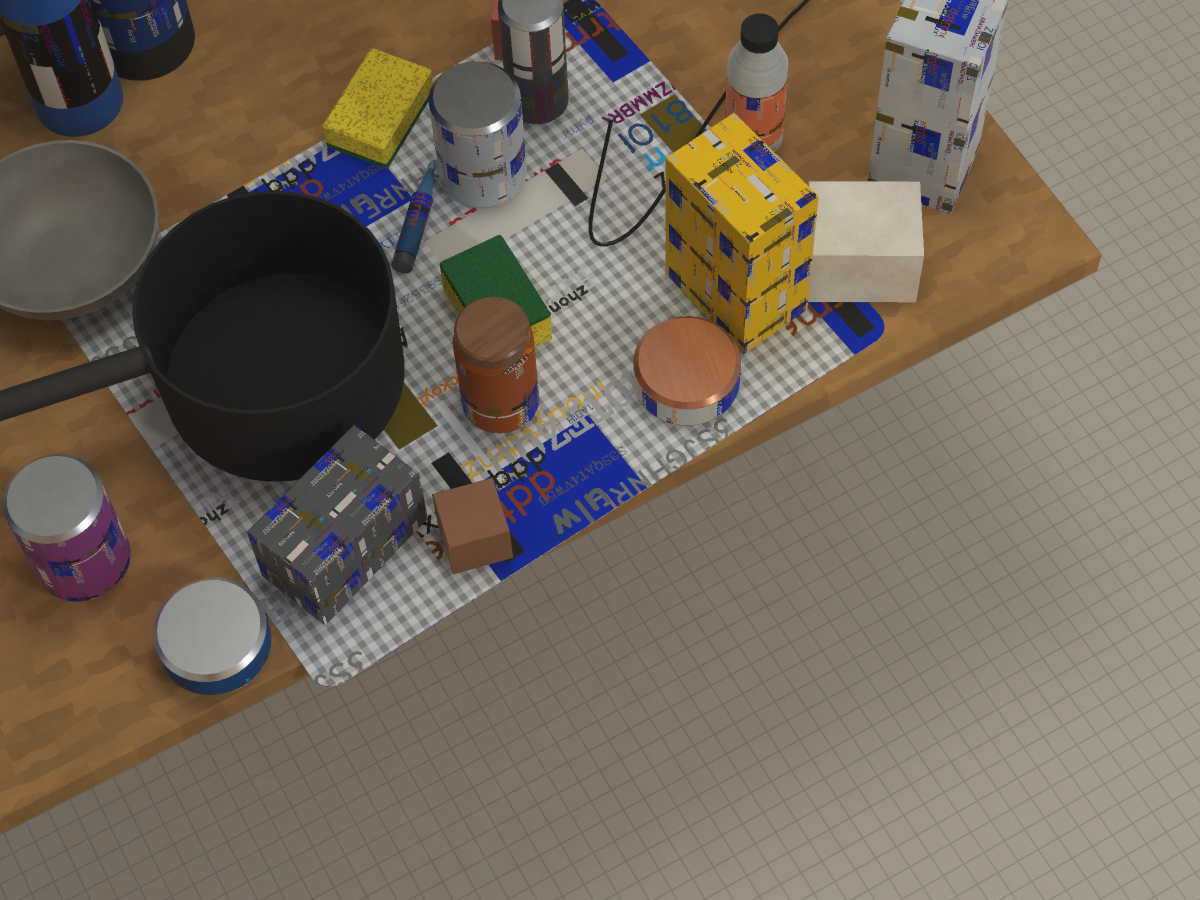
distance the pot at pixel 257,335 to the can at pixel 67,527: 27 centimeters.
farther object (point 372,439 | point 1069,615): Point 1069,615.
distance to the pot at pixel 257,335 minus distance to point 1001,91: -85 centimeters.
